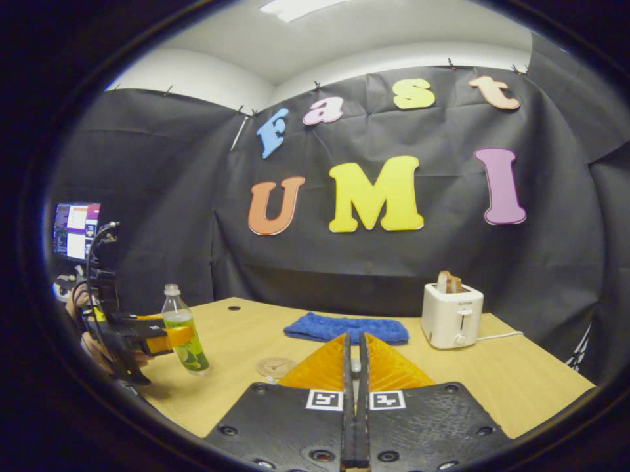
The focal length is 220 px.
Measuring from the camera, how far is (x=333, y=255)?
0.76 metres

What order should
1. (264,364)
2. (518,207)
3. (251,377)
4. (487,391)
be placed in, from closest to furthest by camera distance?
1. (487,391)
2. (251,377)
3. (264,364)
4. (518,207)

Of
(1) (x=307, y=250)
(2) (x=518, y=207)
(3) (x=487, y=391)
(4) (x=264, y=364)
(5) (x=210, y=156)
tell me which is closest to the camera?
(3) (x=487, y=391)

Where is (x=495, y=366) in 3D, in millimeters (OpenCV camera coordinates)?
(342, 286, 229)

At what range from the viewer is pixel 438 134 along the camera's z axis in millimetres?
610

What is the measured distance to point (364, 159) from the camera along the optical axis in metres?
0.75

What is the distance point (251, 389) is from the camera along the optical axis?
0.06m

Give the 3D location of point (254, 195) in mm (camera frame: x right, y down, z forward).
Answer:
(-312, -236, 1059)

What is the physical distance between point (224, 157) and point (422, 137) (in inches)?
46.80

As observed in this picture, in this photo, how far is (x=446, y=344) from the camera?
0.35m

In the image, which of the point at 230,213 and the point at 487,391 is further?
the point at 230,213

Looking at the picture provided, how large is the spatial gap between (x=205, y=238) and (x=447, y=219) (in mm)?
1190

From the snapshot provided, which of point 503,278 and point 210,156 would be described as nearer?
point 503,278

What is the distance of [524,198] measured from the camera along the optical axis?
16.03 inches

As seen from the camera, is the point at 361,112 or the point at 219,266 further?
the point at 219,266

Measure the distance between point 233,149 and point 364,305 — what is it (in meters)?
1.36

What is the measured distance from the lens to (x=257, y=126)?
1251 mm

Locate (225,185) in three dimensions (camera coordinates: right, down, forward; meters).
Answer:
(-0.566, -0.366, 1.240)

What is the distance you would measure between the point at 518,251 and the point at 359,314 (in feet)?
1.93

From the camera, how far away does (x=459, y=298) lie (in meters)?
0.35

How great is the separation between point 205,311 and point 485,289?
3.365ft

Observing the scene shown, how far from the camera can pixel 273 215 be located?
37.55 inches

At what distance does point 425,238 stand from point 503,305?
14.28 inches
